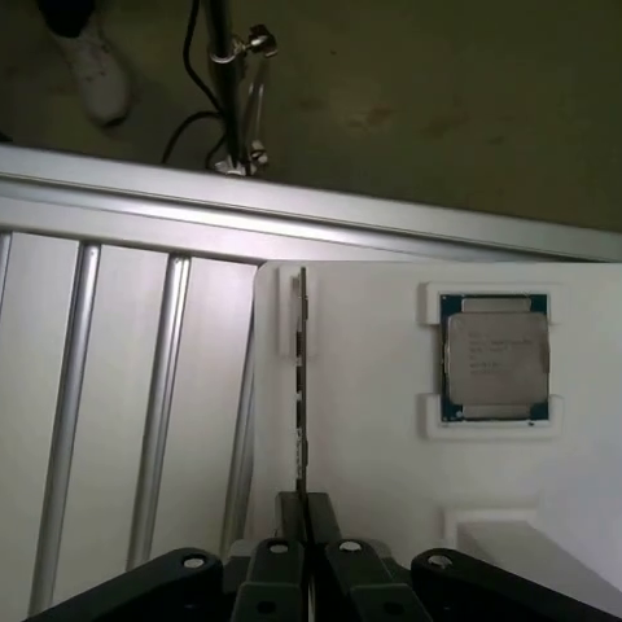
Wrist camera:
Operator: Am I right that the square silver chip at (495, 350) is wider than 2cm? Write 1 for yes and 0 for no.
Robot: 1
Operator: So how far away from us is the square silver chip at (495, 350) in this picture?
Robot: Somewhere near 20.8cm.
